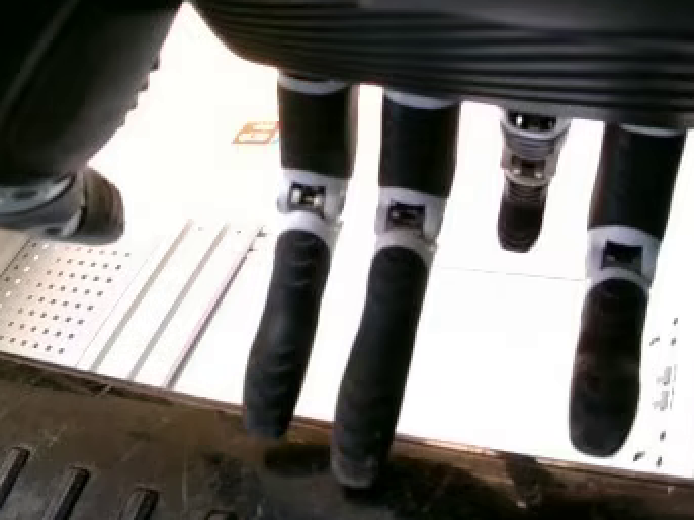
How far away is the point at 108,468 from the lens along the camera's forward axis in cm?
15.1

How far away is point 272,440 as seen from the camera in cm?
14.5

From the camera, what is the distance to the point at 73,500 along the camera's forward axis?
14.7cm

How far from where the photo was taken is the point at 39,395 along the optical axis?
17.1cm

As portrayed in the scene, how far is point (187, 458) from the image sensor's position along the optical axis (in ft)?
0.488
